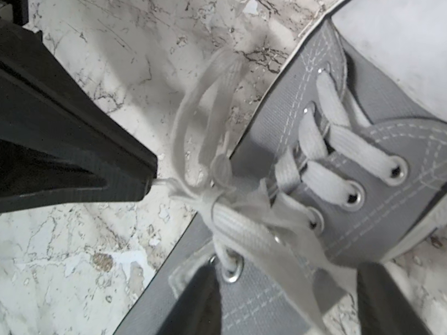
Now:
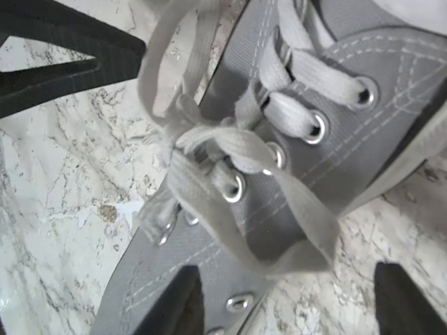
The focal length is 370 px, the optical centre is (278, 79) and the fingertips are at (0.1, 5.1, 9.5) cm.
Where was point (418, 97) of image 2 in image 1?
[439, 176]
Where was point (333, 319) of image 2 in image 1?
out of view
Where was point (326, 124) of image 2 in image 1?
[362, 193]
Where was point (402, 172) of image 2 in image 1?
[416, 239]
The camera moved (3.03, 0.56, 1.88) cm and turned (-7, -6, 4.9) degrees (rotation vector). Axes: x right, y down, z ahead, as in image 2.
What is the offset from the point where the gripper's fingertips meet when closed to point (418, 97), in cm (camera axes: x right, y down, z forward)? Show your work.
Same point in image 1: (439, 176)
Lens distortion: small
Corrected for the turn = (439, 176) rotated by (7, 6, -4.9) degrees = (489, 117)
Disparity in x = 489 − 418 = 71 px
Pixels from centre = 489 − 278 = 211 px
Depth = (focal length × move right − pixels from centre × move ahead) ÷ disparity = (370 × 3.03 − 211 × 1.88) ÷ 71 = (1121.1 − 396.68) ÷ 71 = 724.42 ÷ 71 = 10.2 cm
Right of the camera = (x − centre x) × depth ÷ focal length = (418 − 278) × 10.2 ÷ 370 = 3.9 cm
Down from the camera = (y − centre y) × depth ÷ focal length = (97 − 79) × 10.2 ÷ 370 = 0.5 cm
Offset = (right, down, depth) − fingertips = (3.9, 0.5, 10.2) − (0.1, 5.1, 9.5) = (3.8, -4.6, 0.7) cm
Between the fingers? no
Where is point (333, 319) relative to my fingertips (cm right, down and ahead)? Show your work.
Same point in image 1: out of view, so can't triangulate
Depth ≈ 14.5 cm
Right of the camera ≈ 2.1 cm
Down from the camera ≈ 8.8 cm
Offset = (right, down, depth) − fingertips = (2.1, 8.8, 14.5) − (0.1, 5.1, 9.5) = (2.0, 3.7, 5.0) cm
Between the fingers? no
